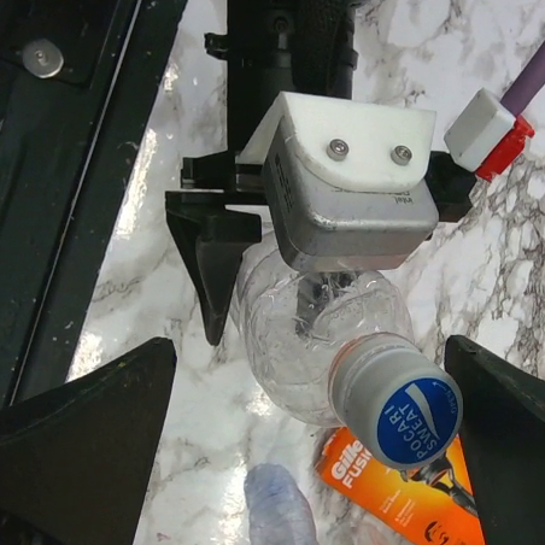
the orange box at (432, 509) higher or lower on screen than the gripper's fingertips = lower
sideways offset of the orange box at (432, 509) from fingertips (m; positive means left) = -0.101
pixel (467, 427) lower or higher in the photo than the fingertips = lower
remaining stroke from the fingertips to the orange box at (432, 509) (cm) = 3.7
